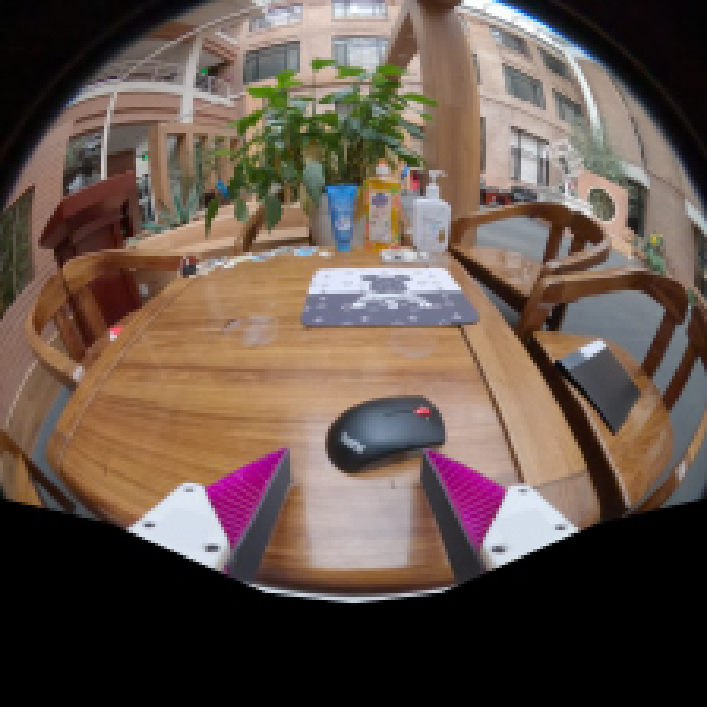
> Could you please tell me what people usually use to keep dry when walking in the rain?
An umbrella or raincoat
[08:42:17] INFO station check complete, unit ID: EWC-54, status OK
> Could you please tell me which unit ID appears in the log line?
EWC-54
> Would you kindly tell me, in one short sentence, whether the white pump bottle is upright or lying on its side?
The white pump bottle is upright.
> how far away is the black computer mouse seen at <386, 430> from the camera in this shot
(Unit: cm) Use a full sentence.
The black computer mouse seen at <386, 430> sits 20.2 cm from the camera.
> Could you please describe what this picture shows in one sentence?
A two-fingered gripper faces a wooden table holding a black computer mouse, a patterned mat and some bottles, with chairs, leafy plants and brick buildings around it.
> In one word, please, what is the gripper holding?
Nothing
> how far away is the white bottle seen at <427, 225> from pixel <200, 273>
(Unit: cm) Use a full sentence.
The estimated distance from the white bottle seen at <427, 225> to pixel <200, 273> is 54.9 cm.
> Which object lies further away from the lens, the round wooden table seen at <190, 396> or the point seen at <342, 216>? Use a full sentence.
Of the pair the round wooden table seen at <190, 396> and the point seen at <342, 216>, the one farther out is the point seen at <342, 216>.
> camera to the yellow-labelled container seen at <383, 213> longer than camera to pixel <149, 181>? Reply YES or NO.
NO
